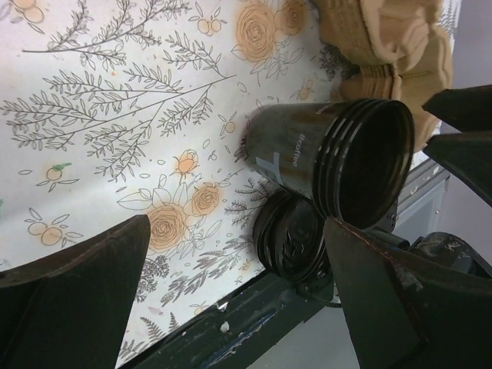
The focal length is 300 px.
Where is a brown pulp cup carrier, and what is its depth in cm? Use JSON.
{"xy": [374, 32], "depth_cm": 21.6}
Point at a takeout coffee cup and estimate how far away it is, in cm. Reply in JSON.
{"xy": [342, 154], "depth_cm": 16.9}
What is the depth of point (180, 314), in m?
0.281
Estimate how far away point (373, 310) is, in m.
0.096
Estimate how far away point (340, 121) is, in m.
0.174
